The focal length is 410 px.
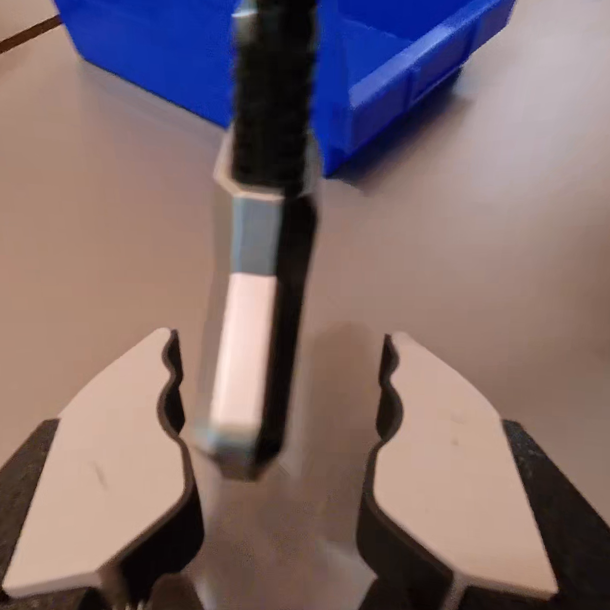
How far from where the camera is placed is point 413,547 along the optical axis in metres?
0.06

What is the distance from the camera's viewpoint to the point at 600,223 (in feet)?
0.84

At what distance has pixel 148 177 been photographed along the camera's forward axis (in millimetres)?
278

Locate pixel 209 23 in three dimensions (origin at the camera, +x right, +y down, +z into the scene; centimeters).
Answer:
(-5.4, -15.2, 25.4)

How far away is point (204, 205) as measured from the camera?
26.2 cm

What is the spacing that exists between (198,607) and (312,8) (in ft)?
0.33

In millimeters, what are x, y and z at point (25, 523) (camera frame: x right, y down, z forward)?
(-46, 36, 60)

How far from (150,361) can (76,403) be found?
0.069ft

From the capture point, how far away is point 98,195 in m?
0.27

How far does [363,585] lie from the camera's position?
0.442ft

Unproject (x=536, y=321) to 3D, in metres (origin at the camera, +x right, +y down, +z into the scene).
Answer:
(0.114, 0.011, 0.212)

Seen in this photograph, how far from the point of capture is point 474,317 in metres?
0.21

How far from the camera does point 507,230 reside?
253 millimetres

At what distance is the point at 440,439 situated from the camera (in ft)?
0.27
